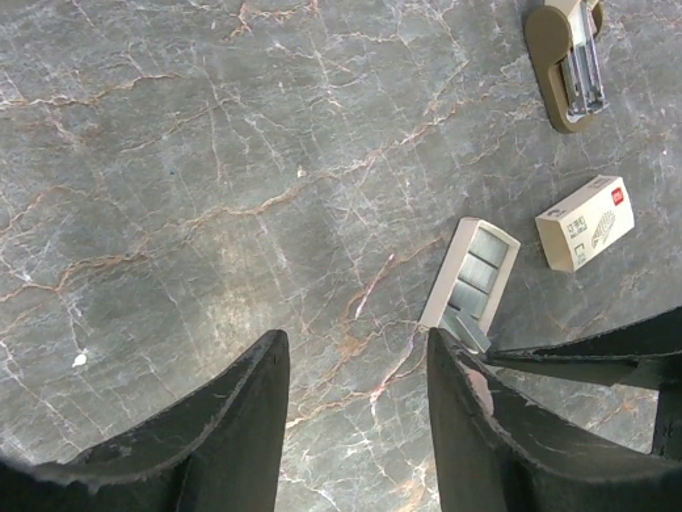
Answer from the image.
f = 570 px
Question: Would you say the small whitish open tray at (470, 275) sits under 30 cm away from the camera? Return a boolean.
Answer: True

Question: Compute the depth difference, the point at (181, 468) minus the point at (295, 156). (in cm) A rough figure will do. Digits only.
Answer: -16

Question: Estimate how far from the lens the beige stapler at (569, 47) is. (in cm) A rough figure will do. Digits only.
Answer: 27

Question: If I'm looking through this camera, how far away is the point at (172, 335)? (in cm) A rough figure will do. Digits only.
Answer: 21

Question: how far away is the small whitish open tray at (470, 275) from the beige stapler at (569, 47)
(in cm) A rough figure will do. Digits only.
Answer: 12

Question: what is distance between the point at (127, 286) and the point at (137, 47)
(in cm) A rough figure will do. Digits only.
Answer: 8

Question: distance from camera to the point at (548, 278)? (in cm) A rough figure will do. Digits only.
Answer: 30

